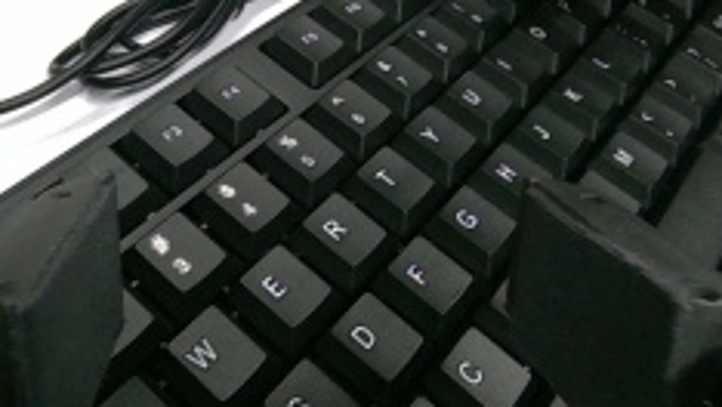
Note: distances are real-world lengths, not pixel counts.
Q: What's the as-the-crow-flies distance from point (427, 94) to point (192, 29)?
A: 6.7 centimeters.
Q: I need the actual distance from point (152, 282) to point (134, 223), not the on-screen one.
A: 1.4 centimeters.
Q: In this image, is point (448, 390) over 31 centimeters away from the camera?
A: No.
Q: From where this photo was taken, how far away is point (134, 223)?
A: 13.1 centimeters.
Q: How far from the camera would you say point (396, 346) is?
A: 12.9 centimeters.
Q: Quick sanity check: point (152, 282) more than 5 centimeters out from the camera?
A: Yes.
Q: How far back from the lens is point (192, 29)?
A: 18.2 centimeters.
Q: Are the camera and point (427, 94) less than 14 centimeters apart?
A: No.
